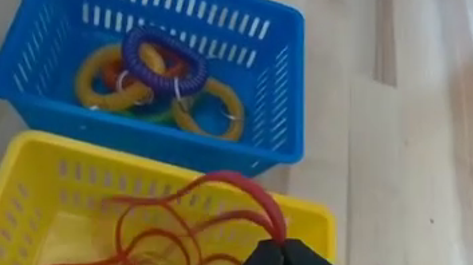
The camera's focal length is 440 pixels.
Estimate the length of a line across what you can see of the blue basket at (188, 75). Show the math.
True size ≈ 15.2 cm
Endpoints: (13, 21), (301, 111)
Apparent size = √((301 − 13)² + (111 − 21)²) = 302 px
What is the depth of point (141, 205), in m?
0.22
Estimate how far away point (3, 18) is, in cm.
27.5
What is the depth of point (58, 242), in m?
0.22
